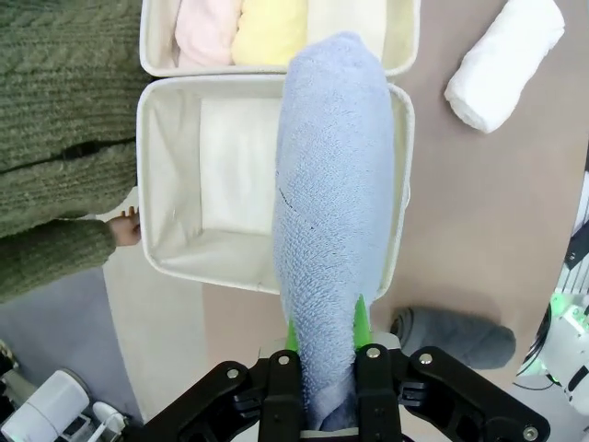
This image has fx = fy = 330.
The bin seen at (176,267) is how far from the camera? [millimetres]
379 millimetres
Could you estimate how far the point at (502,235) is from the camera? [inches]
16.7 inches
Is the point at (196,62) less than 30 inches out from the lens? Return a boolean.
True
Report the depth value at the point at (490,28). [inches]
12.2 inches
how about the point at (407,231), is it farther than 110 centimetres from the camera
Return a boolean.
False
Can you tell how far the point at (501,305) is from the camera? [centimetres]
45.6 centimetres
